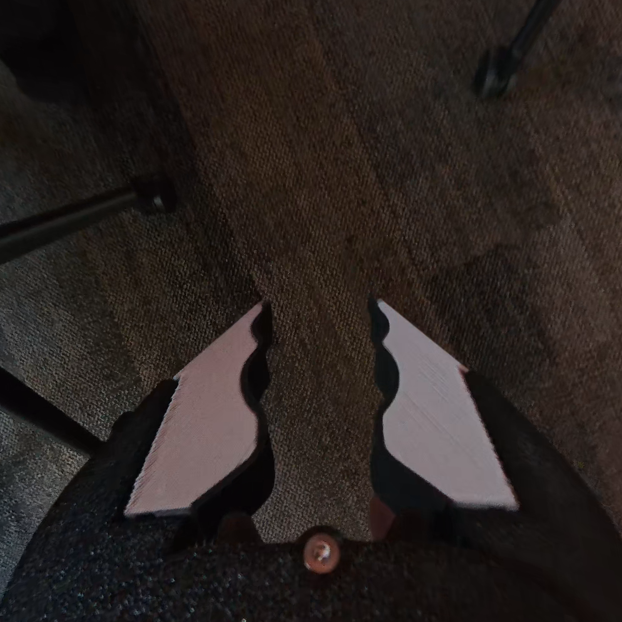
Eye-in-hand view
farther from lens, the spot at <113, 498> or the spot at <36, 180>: spot at <36, 180>
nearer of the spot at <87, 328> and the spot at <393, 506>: spot at <393, 506>
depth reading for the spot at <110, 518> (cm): 6
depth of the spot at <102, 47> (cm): 62
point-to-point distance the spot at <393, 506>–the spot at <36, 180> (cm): 78
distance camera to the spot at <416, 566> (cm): 5
